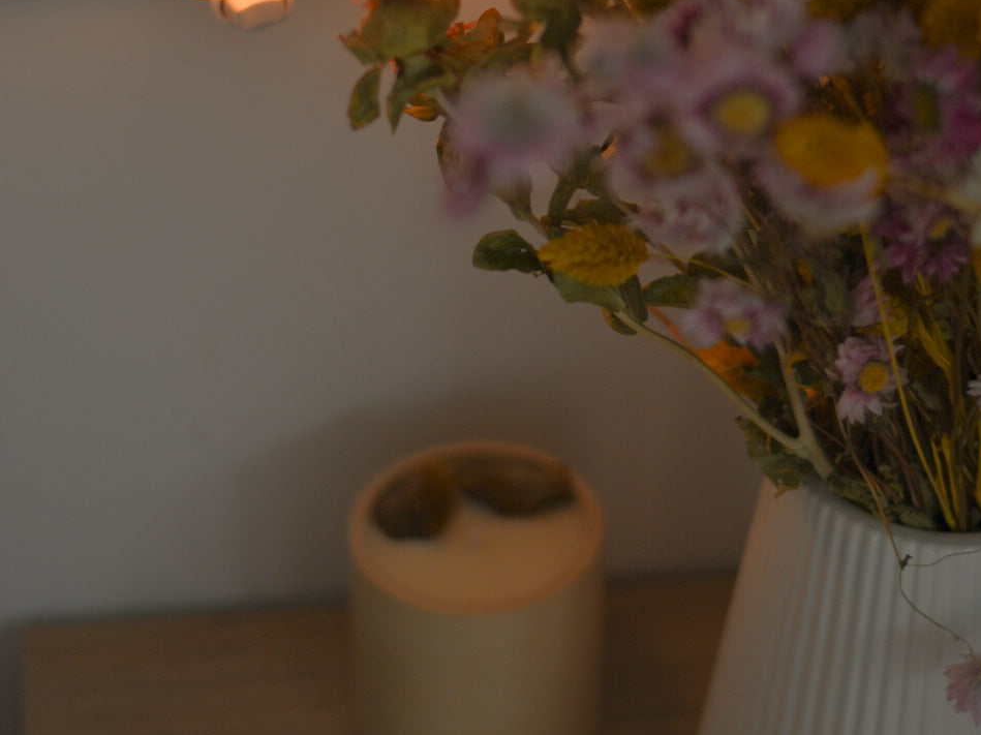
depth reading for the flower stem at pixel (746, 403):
542 mm
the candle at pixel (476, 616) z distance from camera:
630 mm
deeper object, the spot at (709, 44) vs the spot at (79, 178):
the spot at (79, 178)
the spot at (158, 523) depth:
732 mm
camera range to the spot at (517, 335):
719 mm
